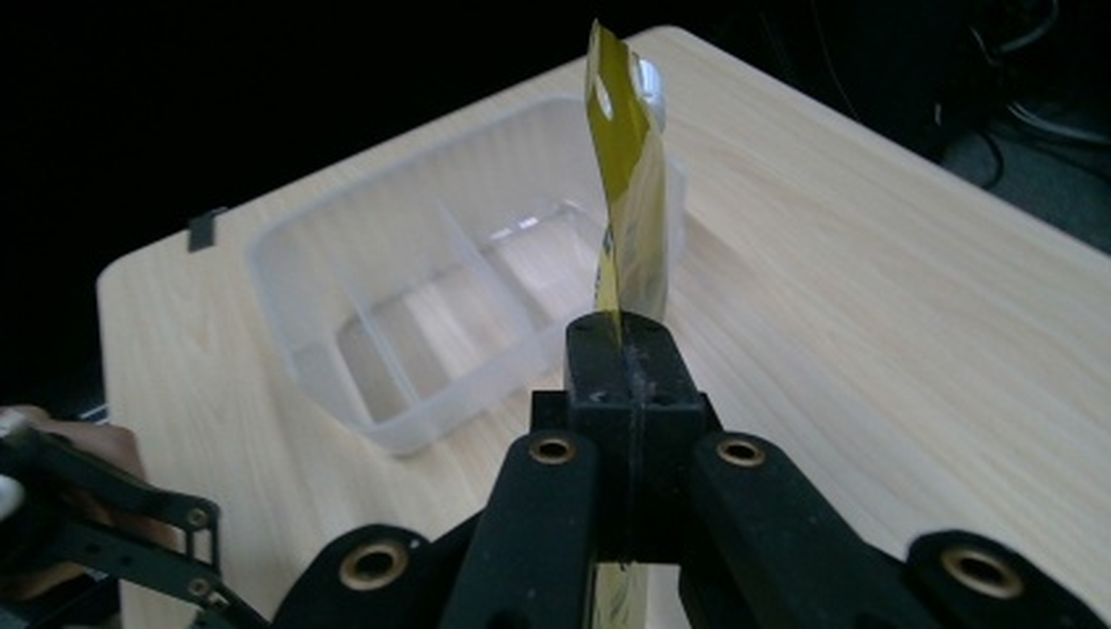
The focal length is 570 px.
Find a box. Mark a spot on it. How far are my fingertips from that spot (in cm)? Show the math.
Where the fingertips would meet: pixel (600, 348), depth ≈ 11.2 cm
Box: pixel (423, 276), depth ≈ 41.8 cm
Forward = object depth - fingertip depth = 41.8 - 11.2 = 30.6 cm
Right of the fingertips ≈ -10.6 cm
Down from the fingertips ≈ -3.5 cm
Straight-line distance = √(forward² + right² + down²) = √(30.6² + (-10.6)² + (-3.5)²) = 32.6 cm
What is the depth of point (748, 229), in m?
0.416
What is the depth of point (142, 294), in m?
0.450
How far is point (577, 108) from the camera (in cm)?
38.9
